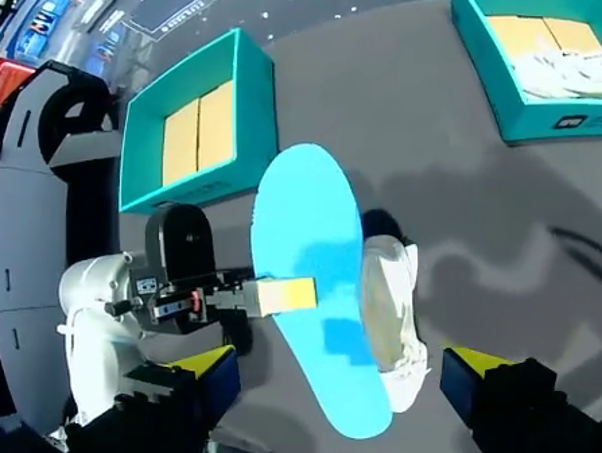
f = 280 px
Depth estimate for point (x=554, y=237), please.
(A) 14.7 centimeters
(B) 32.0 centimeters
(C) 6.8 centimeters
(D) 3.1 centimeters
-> (B) 32.0 centimeters
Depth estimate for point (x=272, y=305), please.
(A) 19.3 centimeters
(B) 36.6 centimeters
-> (A) 19.3 centimeters
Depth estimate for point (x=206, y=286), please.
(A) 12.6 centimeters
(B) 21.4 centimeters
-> (B) 21.4 centimeters
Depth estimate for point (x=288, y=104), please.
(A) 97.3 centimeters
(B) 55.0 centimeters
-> (B) 55.0 centimeters
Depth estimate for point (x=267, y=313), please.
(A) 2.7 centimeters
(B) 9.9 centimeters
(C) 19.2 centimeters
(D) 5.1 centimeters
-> (C) 19.2 centimeters
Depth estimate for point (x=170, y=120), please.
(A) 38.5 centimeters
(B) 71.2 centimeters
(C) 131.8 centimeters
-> (B) 71.2 centimeters
